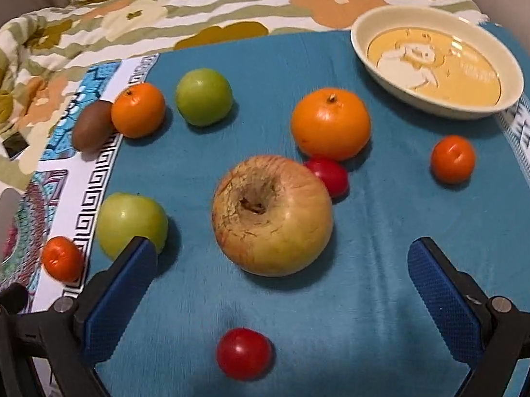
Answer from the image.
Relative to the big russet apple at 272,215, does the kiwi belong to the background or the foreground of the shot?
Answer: the background
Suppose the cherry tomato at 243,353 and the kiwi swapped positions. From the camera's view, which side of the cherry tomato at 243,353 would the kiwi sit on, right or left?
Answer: right
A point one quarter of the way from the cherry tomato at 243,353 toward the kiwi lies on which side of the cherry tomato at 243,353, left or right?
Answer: left
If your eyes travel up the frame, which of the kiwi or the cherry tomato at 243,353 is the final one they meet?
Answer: the kiwi
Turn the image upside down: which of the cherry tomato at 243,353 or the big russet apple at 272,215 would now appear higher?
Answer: the cherry tomato
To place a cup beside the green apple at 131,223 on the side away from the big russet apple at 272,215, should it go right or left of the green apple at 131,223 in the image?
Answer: left
